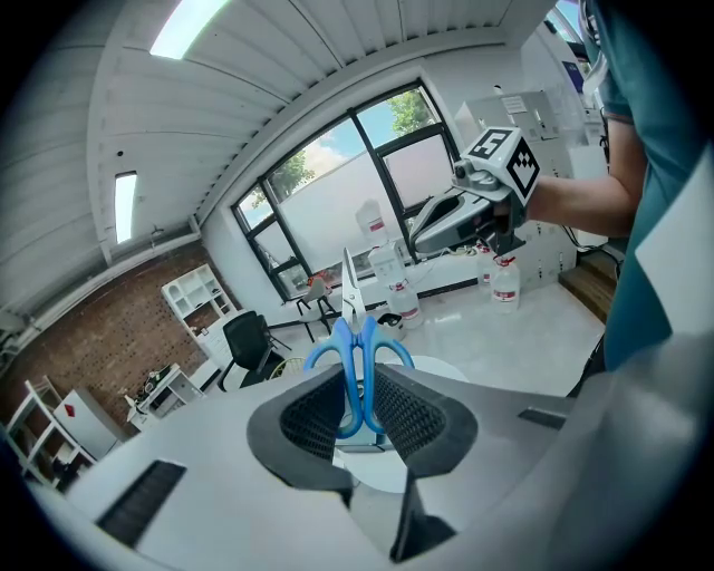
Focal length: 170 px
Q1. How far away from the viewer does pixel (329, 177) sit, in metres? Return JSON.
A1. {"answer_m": 2.43}

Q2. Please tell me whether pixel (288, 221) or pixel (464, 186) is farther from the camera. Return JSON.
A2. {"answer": "pixel (288, 221)"}

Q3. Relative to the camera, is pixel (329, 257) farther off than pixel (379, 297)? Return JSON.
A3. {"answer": true}

